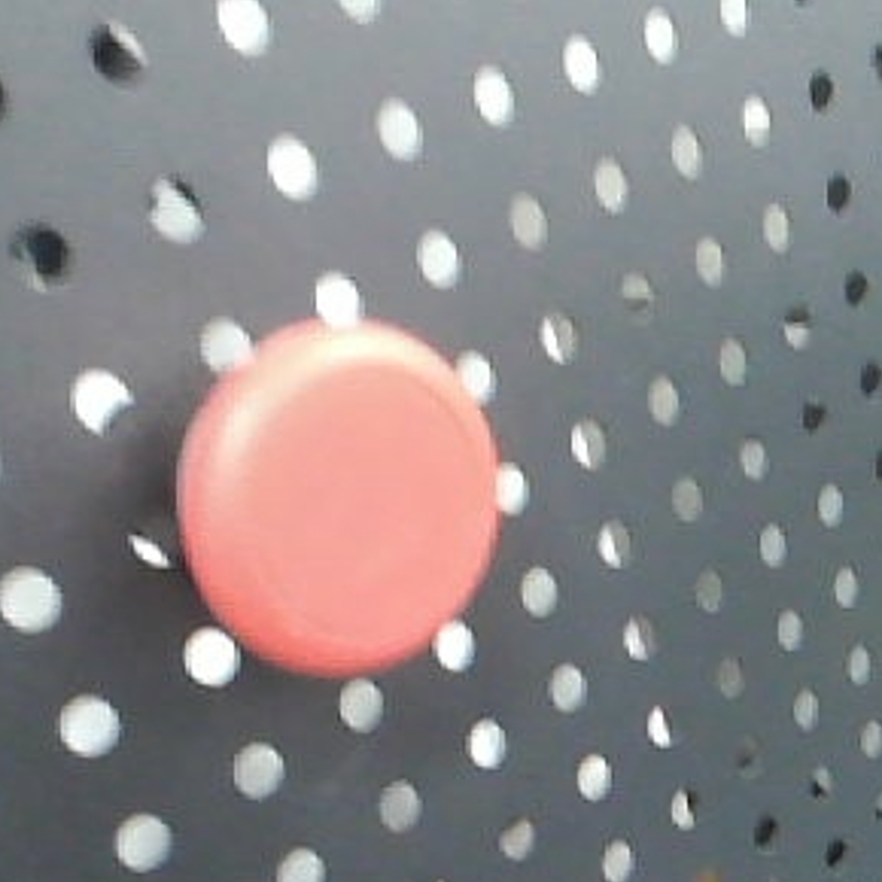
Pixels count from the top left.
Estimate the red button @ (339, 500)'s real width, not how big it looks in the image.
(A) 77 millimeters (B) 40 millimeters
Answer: B
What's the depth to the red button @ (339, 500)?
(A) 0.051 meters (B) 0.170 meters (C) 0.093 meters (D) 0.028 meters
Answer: B
